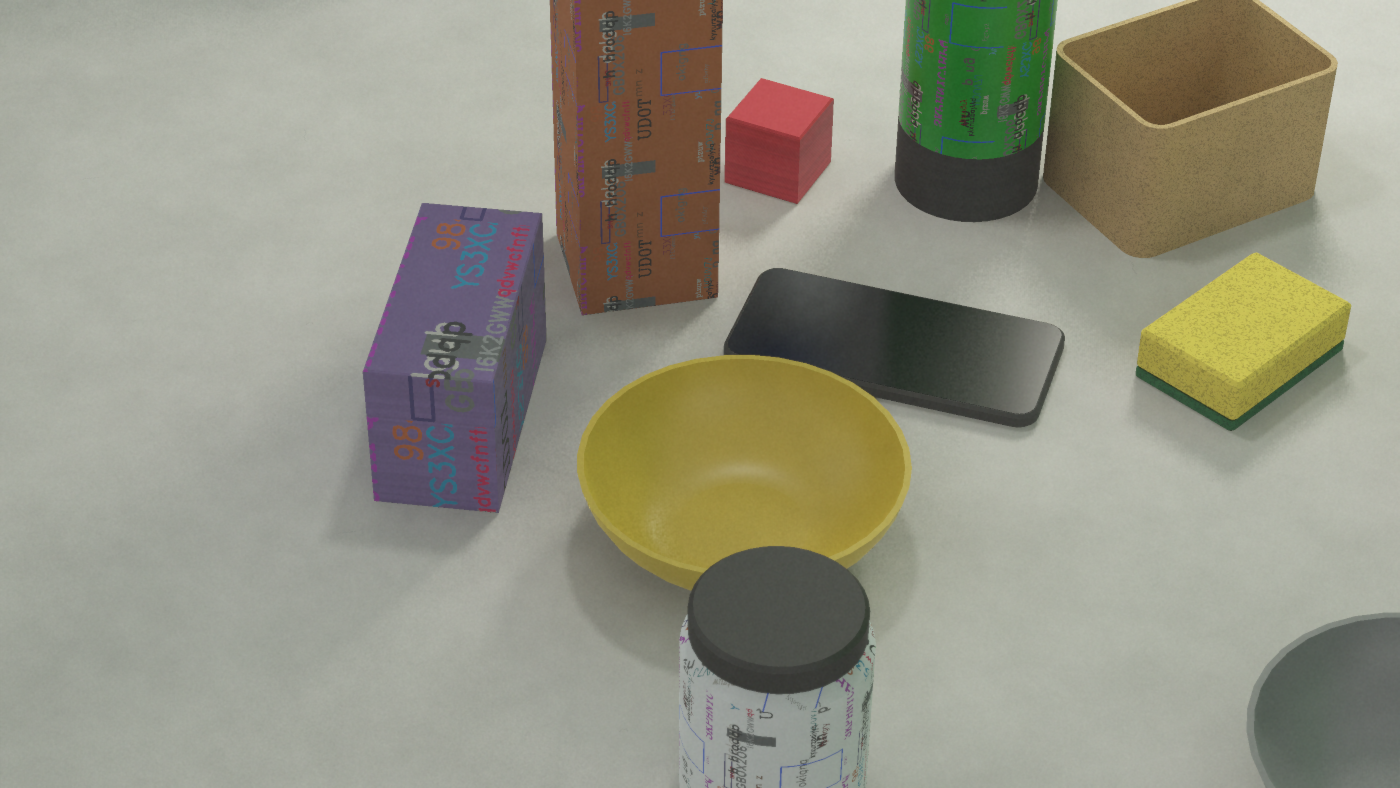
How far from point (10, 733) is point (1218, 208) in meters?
0.659

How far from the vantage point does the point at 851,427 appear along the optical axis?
4.270 feet

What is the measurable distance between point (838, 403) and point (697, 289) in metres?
0.138

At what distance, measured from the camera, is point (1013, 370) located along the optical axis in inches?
53.76

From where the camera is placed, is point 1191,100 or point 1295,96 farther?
point 1191,100

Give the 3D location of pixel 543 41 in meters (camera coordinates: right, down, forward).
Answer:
(-0.088, -0.199, 1.597)

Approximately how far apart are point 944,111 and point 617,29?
0.679 feet

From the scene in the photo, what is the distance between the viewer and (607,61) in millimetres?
1314

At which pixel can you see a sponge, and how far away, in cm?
(1242, 340), 135.1 cm

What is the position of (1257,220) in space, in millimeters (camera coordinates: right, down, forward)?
(290, -90, 1474)

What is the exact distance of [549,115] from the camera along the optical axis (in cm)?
154.1

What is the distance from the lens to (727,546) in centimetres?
127.5

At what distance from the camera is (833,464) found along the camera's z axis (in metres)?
1.304

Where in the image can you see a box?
(456,358)

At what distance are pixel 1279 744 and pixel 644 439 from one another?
323 mm

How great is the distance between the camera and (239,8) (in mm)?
1621

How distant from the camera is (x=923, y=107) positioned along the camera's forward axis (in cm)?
143.9

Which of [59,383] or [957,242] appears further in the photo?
[957,242]
